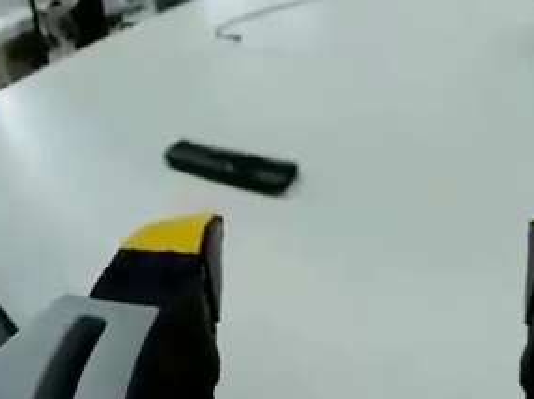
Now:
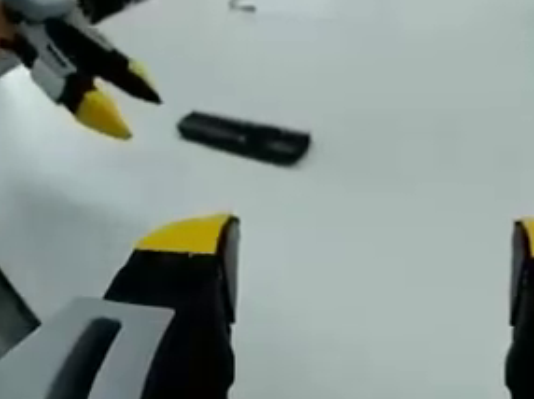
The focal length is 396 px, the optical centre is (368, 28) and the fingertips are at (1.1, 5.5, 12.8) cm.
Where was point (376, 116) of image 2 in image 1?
[362, 145]
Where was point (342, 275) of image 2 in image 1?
[332, 298]
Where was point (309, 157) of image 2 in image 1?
[297, 187]
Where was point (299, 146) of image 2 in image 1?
[287, 175]
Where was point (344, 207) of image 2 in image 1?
[332, 234]
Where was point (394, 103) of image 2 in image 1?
[380, 132]
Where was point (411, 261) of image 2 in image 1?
[400, 285]
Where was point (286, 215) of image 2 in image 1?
[275, 241]
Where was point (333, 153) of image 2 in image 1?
[321, 182]
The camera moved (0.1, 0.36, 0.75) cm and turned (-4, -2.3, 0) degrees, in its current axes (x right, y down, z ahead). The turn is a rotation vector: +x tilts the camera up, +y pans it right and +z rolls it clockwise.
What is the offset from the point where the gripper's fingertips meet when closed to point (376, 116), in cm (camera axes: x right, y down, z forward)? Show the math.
In image 1: (362, 145)
Lens distortion: small
Corrected for the turn = (362, 145) rotated by (4, 2.3, 0) degrees = (378, 116)
Disparity in x = 378 - 376 = 2 px, too small to triangulate
Depth ≈ 37.5 cm
Right of the camera ≈ 0.7 cm
Down from the camera ≈ 8.5 cm
From the fingertips = (right, down, depth) - fingertips = (0.7, 8.5, 37.5) - (1.1, 5.5, 12.8) = (-0.4, 3.0, 24.7) cm
Between the fingers? no
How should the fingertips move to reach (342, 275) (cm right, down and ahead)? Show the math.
In image 1: (332, 298)
Lens distortion: too large to triangulate
Depth ≈ 21.1 cm
Right of the camera ≈ -1.6 cm
Down from the camera ≈ 15.3 cm
From the fingertips = (right, down, depth) - fingertips = (-1.6, 15.3, 21.1) - (1.1, 5.5, 12.8) = (-2.7, 9.8, 8.3) cm
Between the fingers? no
